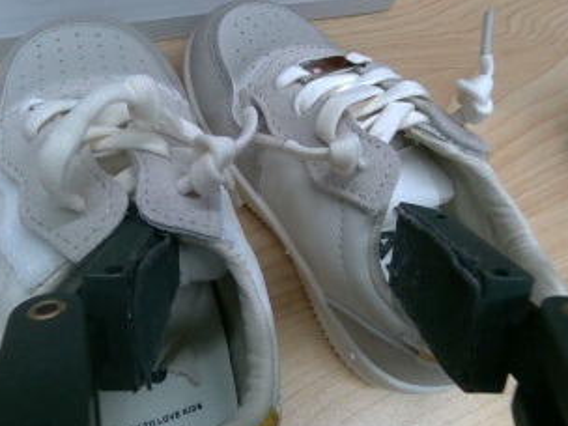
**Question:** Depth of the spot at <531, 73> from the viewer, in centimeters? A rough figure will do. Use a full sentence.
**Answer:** Looking through the camera, the spot at <531, 73> is about 24 centimeters away.

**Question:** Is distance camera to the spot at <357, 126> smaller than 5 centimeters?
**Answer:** No.

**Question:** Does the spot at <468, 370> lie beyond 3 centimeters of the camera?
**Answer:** Yes.

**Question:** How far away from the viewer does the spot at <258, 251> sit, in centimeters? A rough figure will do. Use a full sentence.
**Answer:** The spot at <258, 251> is at a depth of 16 centimeters.

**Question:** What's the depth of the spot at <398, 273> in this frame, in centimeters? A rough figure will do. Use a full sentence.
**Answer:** The spot at <398, 273> appears at a camera distance of 10 centimeters.

